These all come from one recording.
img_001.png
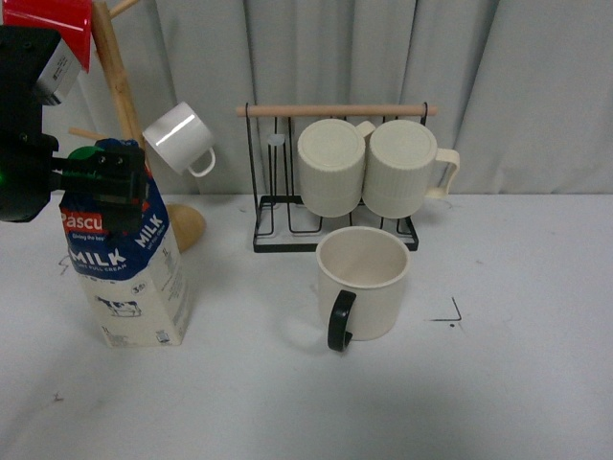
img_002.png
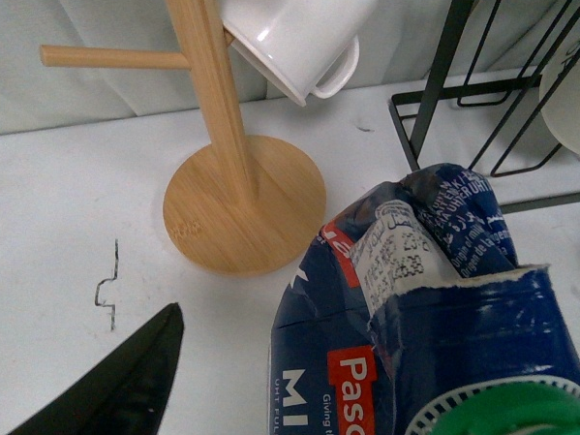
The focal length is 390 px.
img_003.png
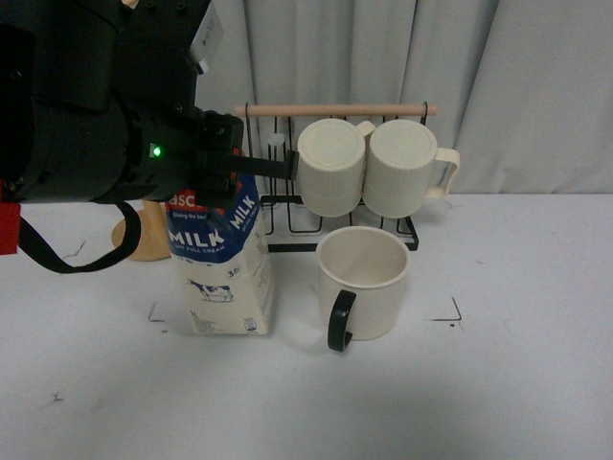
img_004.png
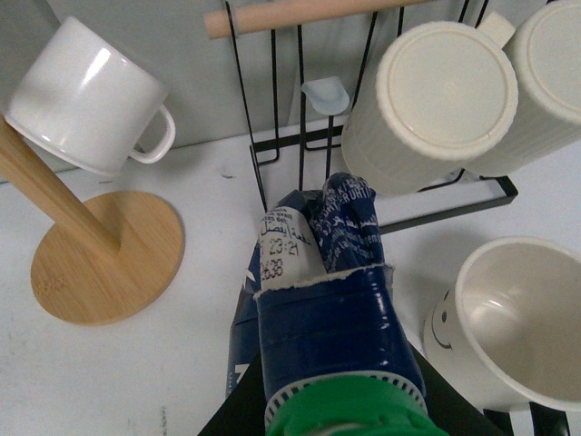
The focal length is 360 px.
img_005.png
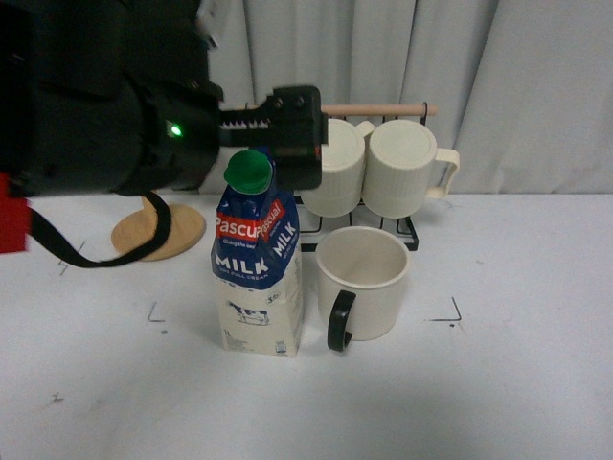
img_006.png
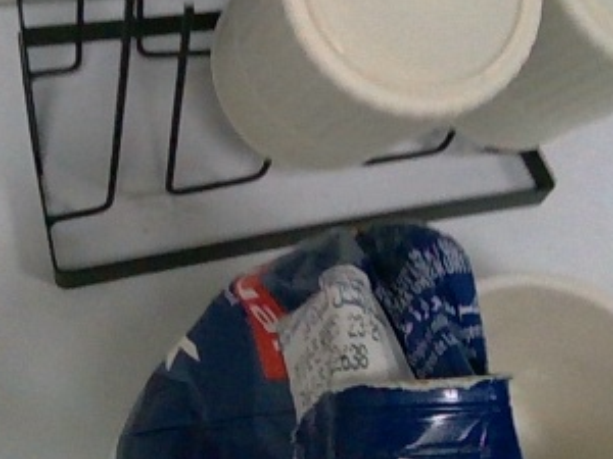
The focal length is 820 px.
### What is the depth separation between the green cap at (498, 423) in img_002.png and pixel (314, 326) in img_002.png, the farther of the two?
8.0cm

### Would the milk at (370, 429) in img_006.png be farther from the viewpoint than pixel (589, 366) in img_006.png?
no

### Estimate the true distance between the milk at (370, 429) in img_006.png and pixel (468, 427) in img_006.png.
1.1cm

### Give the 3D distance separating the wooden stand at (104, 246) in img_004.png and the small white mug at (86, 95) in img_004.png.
13.3cm

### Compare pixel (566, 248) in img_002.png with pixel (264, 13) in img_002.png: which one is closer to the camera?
pixel (264, 13) in img_002.png

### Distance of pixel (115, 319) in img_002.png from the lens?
26.8cm

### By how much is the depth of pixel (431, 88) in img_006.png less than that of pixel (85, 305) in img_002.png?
6.4cm

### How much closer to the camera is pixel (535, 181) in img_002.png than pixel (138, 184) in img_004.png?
5.2cm

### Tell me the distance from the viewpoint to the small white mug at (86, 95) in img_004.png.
19.6cm

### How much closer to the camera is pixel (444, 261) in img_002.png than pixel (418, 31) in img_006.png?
14.6cm

